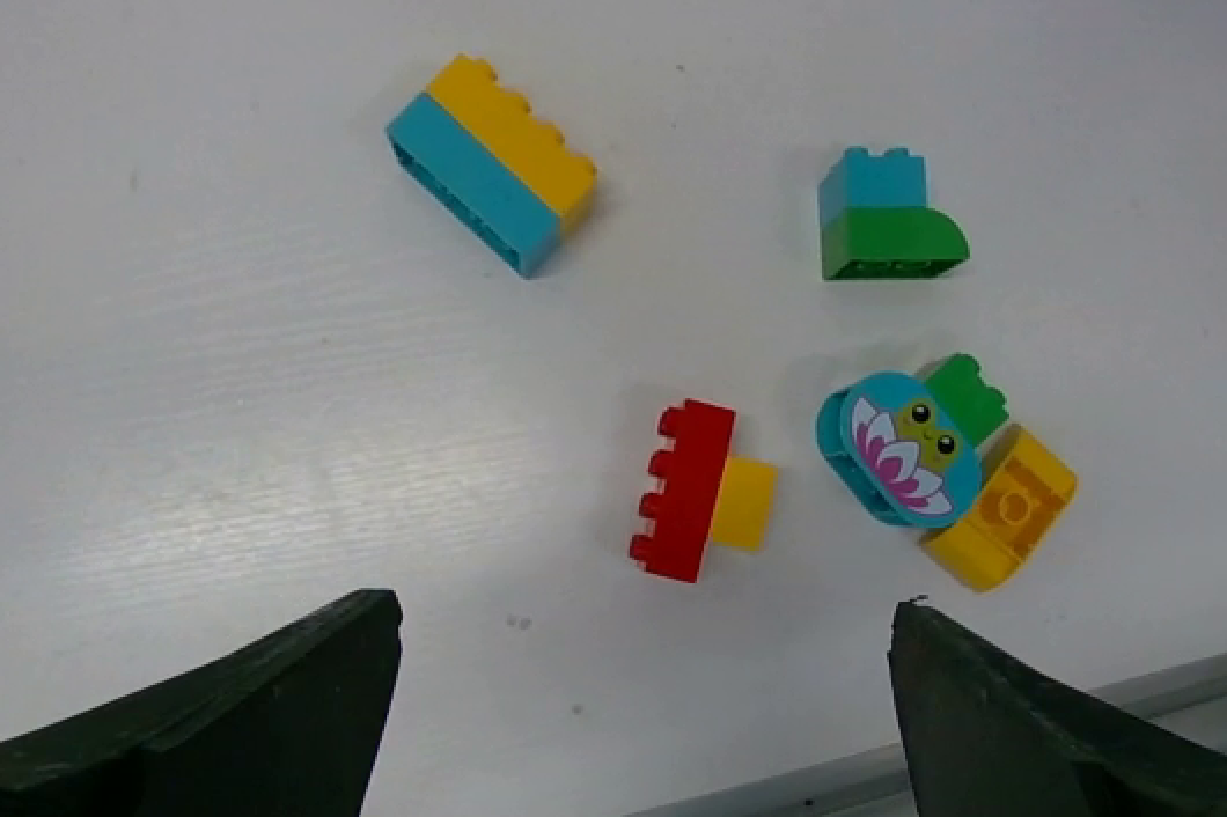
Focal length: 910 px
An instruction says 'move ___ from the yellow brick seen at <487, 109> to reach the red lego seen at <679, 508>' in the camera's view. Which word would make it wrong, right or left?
left
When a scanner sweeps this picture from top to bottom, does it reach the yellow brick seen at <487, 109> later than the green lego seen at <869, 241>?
no
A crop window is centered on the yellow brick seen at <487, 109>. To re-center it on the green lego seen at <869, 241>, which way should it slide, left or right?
right
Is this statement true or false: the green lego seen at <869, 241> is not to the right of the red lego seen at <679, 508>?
false
